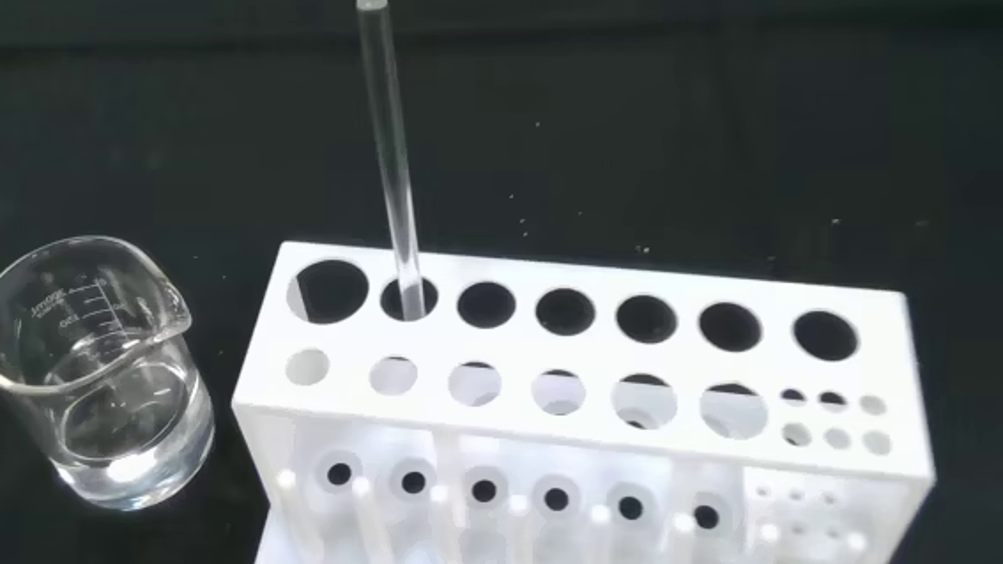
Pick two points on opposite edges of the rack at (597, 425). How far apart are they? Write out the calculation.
Physical span ≈ 22.6 cm
Edge pixels: (232, 403), (922, 403)
Span in pixels = 922 - 232 = 690 px
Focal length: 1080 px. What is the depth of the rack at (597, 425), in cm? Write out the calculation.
Depth = focal length · physical span / span in pixels = 1080 · 22.6 / 690 = 35.4 cm
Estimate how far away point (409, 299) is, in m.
0.376
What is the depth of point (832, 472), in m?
0.340
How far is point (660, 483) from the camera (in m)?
0.425
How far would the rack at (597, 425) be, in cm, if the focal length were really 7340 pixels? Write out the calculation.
Depth = focal length · physical span / span in pixels = 7340 · 22.6 / 690 = 240.4 cm
